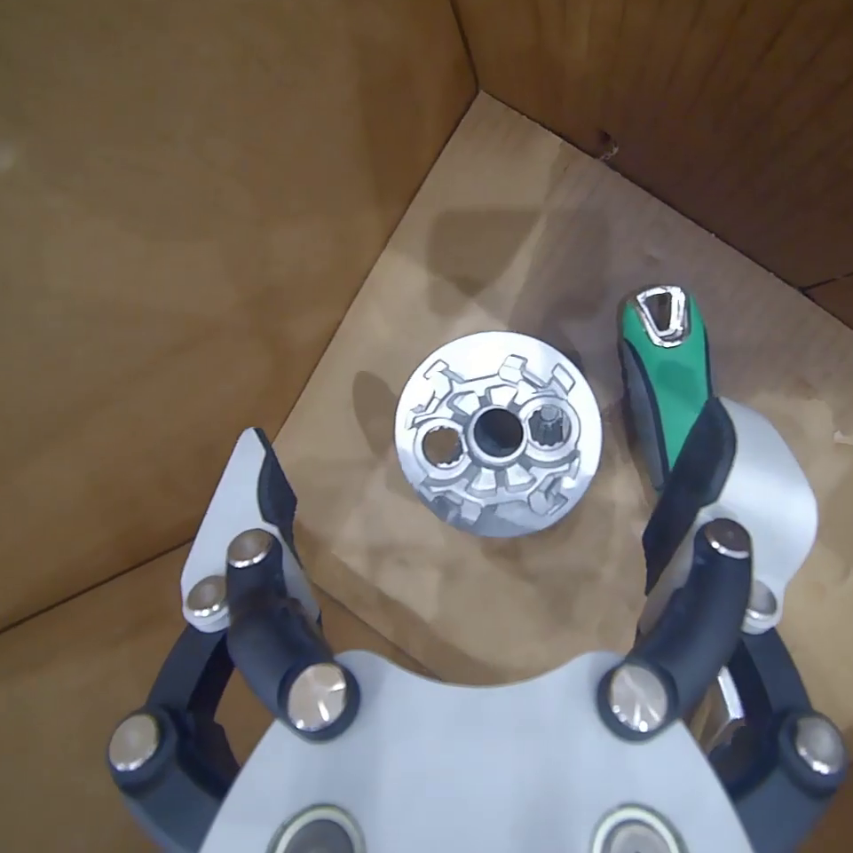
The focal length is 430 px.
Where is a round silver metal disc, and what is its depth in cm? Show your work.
Location: (500, 433)
Endpoints: (426, 360), (573, 507)
Size in pixels = sqrt((573 - 426)^2 + (507 - 360)^2) = 208 px
True size ≈ 5.9 cm
Depth = focal length * true size / size in pixels = 430 * 5.9 / 208 = 12.2 cm
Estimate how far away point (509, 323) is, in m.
0.176
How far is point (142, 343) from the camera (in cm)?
10.5
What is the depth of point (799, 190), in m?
0.107
